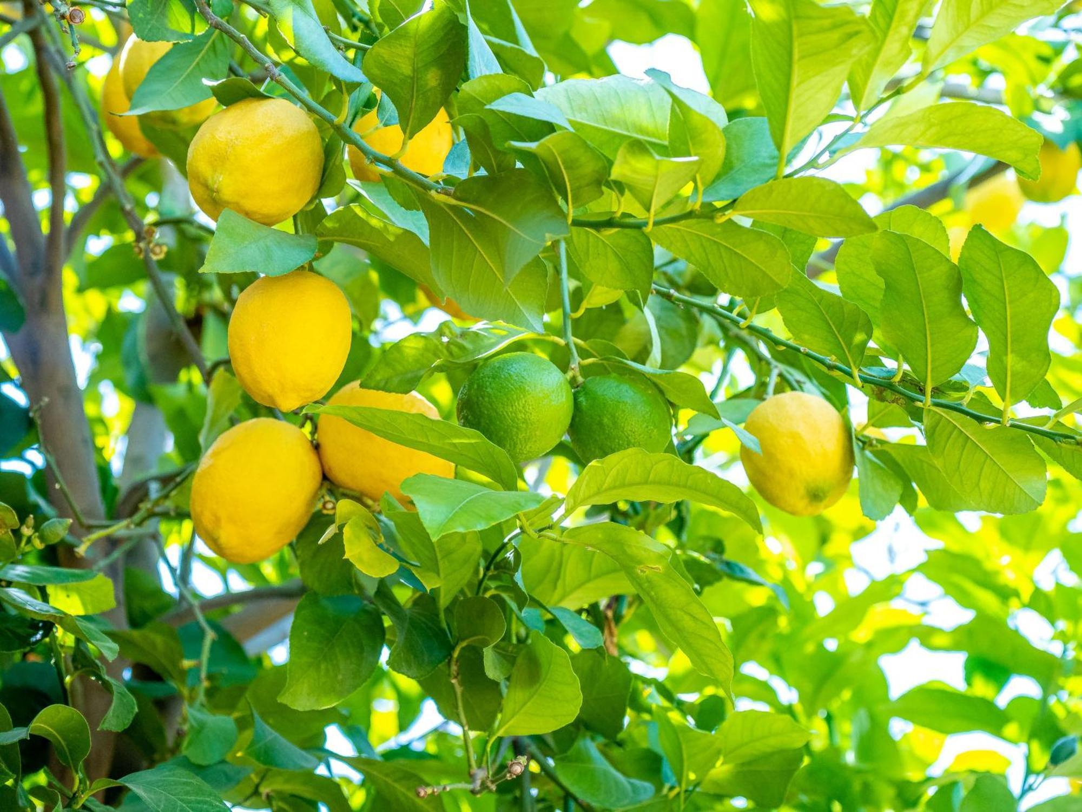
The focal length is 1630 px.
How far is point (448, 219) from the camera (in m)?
0.72
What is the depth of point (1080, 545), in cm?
113.7
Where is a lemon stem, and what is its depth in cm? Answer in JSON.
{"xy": [567, 317], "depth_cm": 78.4}
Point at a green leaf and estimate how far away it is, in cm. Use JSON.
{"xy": [429, 437], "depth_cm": 69.1}
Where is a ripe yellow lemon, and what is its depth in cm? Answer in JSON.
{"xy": [254, 489], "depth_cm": 82.1}
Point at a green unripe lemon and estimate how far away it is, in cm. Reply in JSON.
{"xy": [517, 404], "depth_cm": 74.3}
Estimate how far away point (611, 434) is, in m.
0.77
